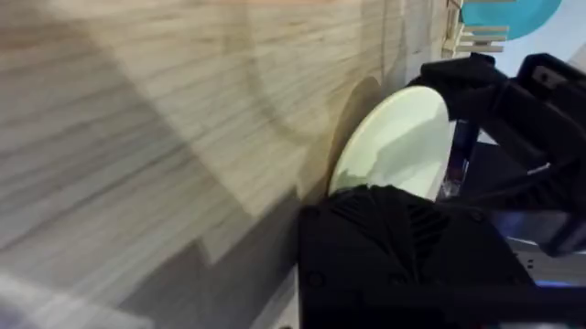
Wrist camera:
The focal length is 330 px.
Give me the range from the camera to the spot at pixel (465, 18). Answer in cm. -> 46.8 centimeters
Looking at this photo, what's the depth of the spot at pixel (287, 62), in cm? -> 12.4 centimeters
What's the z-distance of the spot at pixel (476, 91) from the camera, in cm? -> 25.8 centimeters
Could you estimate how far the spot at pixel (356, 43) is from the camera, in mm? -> 179 millimeters
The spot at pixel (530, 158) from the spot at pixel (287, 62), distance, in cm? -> 22.6 centimeters
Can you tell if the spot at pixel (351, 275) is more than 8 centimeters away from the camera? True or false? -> True
